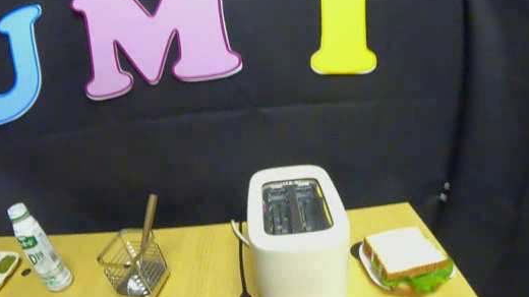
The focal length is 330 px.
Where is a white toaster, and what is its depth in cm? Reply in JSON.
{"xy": [298, 227], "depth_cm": 41.9}
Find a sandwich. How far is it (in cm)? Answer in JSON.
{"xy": [402, 254], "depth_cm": 48.9}
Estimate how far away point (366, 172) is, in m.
0.889
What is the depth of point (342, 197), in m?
0.915
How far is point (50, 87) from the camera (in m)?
0.642
